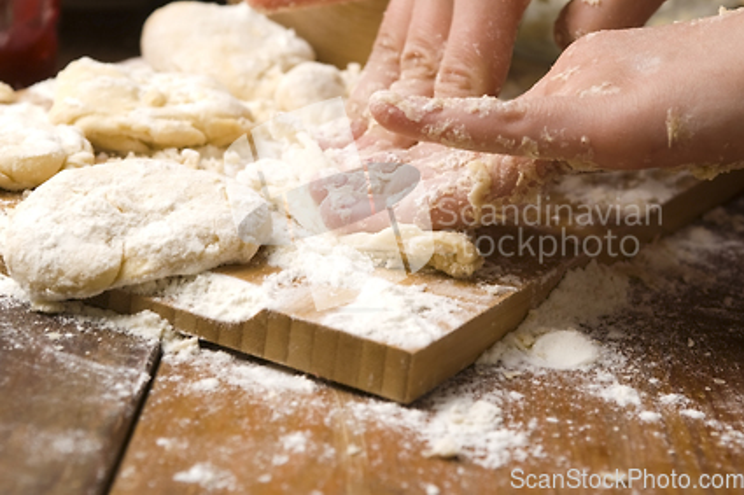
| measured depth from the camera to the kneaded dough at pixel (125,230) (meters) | 0.480 |
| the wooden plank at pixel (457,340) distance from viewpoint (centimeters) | 46.4 |
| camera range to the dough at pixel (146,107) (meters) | 0.574 |
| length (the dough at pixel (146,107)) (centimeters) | 9.5 |
